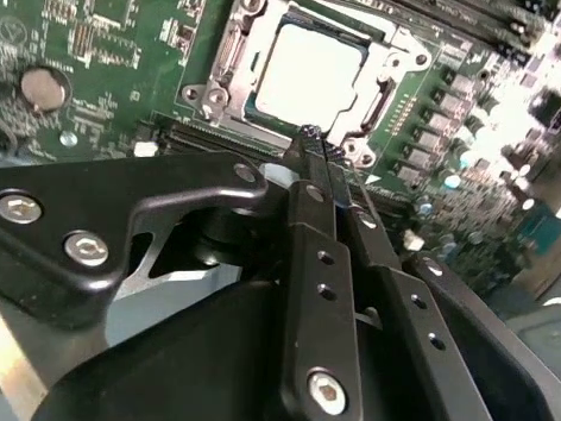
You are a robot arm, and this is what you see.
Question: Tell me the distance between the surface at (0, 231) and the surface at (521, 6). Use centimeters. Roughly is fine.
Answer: 22

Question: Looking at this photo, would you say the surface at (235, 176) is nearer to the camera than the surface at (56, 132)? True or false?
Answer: True.

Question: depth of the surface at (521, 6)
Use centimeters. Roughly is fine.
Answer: 20

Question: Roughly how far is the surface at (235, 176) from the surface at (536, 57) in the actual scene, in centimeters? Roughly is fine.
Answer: 16

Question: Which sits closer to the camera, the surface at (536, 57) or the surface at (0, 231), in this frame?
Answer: surface at (0, 231)

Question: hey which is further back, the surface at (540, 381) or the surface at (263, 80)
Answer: surface at (263, 80)

